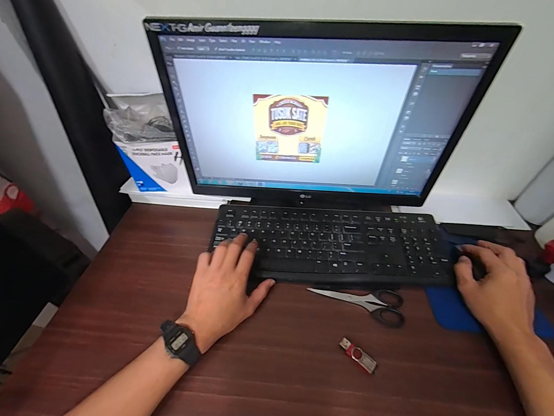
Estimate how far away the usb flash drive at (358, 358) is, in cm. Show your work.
Edges: (340, 340), (375, 369)
True size across the view ≈ 6.4 cm
Size in pixels = √((375 − 340)² + (369 − 340)²) = 45 px
Focal length ≈ 240 px
Distance from the camera = focal length × true size ÷ size in pixels = 240 × 6.4 ÷ 45 = 34.1 cm
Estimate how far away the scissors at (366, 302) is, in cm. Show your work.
Edges: (311, 287), (399, 327)
True size across the view ≈ 16.0 cm
Size in pixels = √((399 − 311)² + (327 − 287)²) = 97 px
Distance from the camera = focal length × true size ÷ size in pixels = 240 × 16.0 ÷ 97 = 39.6 cm
